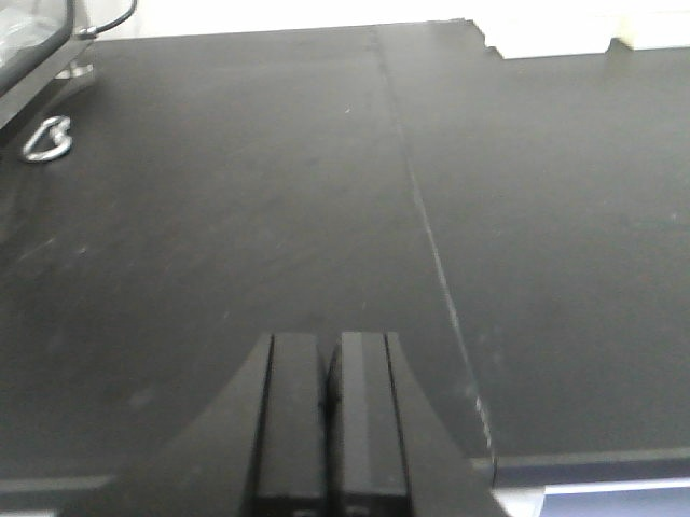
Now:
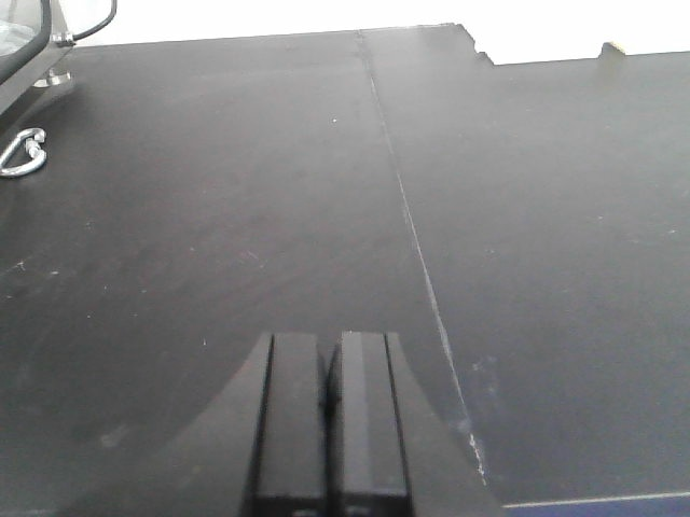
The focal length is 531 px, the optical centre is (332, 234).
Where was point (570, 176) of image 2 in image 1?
[576, 164]
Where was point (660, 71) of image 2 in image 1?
[667, 65]
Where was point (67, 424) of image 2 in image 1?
[99, 385]
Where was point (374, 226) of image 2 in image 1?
[386, 210]
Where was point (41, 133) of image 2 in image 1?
[66, 120]
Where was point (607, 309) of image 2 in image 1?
[609, 287]
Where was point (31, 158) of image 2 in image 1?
[56, 145]
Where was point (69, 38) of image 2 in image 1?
[91, 31]
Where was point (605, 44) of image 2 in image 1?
[613, 39]
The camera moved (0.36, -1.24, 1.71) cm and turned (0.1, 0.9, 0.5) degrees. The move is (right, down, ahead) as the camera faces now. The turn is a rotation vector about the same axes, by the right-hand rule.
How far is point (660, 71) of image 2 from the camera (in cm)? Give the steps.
Same point in image 1: (667, 65)
Lens distortion: small
Corrected for the turn = (667, 65) rotated by (-0.1, -0.9, -0.5) degrees = (654, 65)
Parallax in x = 654 - 660 = -6 px, too small to triangulate
Depth ≈ 60.4 cm
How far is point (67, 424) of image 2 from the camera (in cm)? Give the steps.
Same point in image 1: (99, 385)
Lens distortion: small
Corrected for the turn = (99, 385) rotated by (-0.1, -0.9, -0.5) degrees = (90, 389)
Parallax in y = 389 - 424 = -35 px
Pixels from centre = 389 - 234 = 155 px
Depth = (focal length · move down - pixels from centre · move ahead) / parallax = (531 · (-1.24) - 155 · 1.71) / (-35) = (-658.44 - 265.05) / (-35) = -923.49 / (-35) = 26.4 cm
